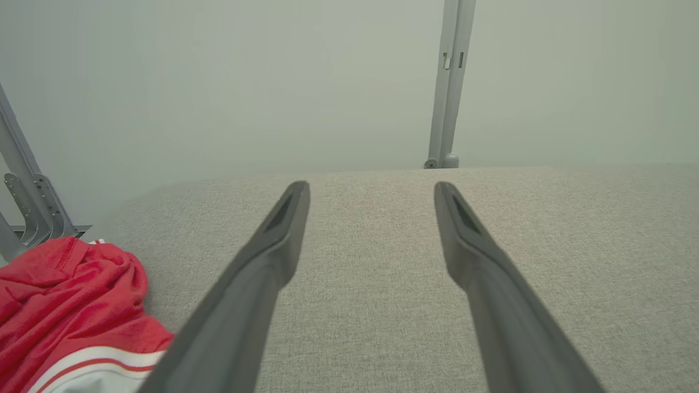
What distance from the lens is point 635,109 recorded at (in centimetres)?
76.7

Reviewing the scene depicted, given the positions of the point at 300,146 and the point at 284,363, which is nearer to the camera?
the point at 284,363

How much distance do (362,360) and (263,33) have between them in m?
0.633

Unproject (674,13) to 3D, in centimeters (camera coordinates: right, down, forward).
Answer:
(75.9, -42.6, 64.2)

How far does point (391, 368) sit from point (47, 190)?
0.968 meters

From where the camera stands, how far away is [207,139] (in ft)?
2.453

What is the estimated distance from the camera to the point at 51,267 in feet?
0.892

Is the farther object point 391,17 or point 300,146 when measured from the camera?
point 300,146

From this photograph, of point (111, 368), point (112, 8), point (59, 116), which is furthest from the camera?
point (59, 116)

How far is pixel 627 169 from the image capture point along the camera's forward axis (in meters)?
0.490

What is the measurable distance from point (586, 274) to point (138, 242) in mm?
467

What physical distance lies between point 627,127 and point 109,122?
1294 mm

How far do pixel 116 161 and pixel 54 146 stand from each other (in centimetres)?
13.7

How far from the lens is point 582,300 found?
0.883 feet

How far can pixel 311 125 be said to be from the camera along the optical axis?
0.743 m

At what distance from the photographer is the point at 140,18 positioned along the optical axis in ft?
1.984

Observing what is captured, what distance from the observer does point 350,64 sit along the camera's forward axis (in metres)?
0.676

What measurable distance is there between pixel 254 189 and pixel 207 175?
16.16 inches

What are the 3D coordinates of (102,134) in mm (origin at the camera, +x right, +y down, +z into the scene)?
(-568, -142, 726)

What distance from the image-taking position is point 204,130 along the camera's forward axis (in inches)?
29.02

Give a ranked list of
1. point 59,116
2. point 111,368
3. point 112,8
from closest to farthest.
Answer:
point 111,368
point 112,8
point 59,116

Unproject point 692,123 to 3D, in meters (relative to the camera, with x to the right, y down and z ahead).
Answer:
(0.961, -0.201, 0.794)

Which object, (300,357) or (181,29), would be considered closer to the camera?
(300,357)
